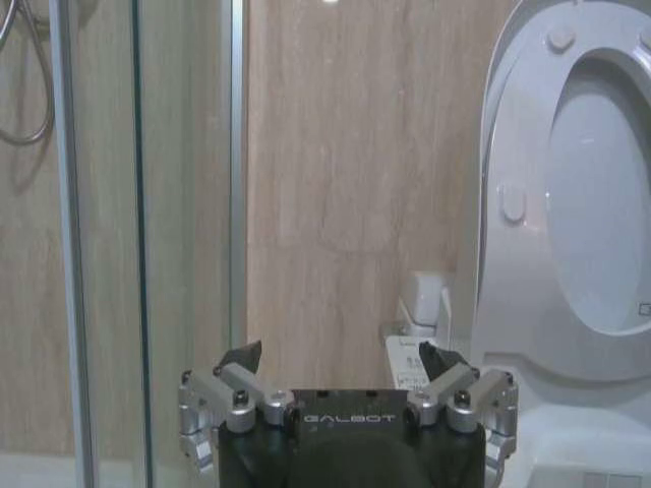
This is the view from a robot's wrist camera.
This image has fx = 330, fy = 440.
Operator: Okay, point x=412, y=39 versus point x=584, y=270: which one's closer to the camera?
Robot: point x=584, y=270
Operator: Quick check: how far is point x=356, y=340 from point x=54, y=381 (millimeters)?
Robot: 775
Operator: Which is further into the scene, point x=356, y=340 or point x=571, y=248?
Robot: point x=356, y=340
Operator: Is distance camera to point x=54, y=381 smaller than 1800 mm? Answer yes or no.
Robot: Yes
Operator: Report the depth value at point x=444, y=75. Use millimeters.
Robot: 778
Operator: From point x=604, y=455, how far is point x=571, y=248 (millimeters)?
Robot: 231
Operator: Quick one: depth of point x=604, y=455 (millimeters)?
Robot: 483
